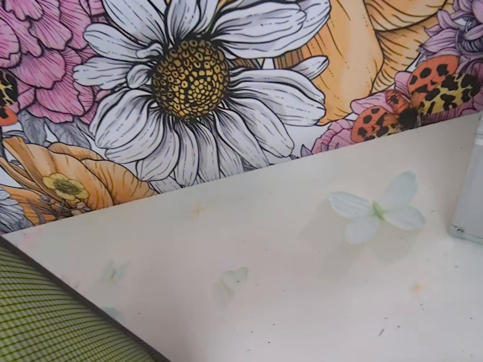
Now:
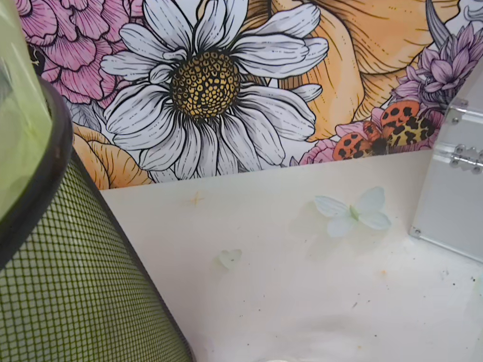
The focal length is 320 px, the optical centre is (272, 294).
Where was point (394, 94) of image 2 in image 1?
[423, 50]
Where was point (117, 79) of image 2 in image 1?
[93, 90]
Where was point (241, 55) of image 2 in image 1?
[224, 36]
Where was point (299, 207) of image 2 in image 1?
[312, 209]
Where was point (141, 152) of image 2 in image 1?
[136, 163]
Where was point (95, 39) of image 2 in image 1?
[61, 49]
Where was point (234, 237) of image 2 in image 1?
[240, 253]
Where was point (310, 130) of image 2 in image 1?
[320, 112]
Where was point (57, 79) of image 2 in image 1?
[34, 101]
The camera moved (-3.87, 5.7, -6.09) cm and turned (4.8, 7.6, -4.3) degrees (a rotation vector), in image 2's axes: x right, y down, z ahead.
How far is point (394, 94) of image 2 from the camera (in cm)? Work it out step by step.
Same point in image 1: (423, 50)
Lens distortion: small, but non-square pixels can throw off triangulation
Estimated depth ~ 46.4 cm
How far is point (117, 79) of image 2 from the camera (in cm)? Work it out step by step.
Same point in image 1: (93, 90)
Lens distortion: small, but non-square pixels can throw off triangulation
Estimated depth ~ 43.4 cm
